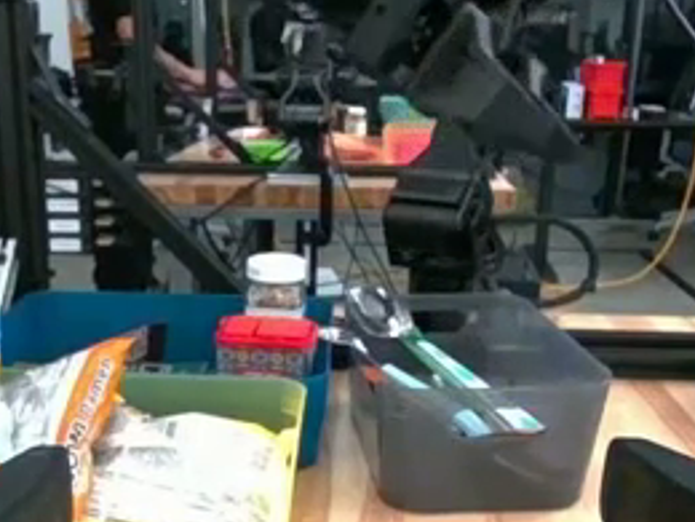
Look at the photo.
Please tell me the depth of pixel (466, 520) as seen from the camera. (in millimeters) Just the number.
504

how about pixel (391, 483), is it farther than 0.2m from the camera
yep

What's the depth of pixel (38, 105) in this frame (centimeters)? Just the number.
70.5

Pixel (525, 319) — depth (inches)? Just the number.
25.6

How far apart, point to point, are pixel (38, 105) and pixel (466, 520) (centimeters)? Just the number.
46.9

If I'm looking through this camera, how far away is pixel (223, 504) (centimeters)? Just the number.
35.9

